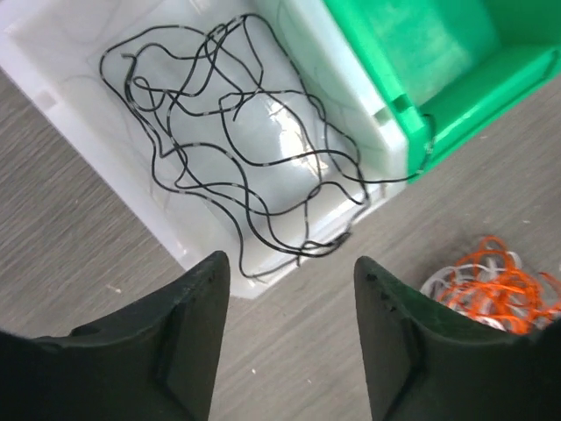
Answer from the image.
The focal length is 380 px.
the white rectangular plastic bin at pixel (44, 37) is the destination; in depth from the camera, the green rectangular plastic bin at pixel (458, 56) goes closer
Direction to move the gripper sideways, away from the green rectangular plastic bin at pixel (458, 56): left.
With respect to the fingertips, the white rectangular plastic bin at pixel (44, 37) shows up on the left side of the frame.
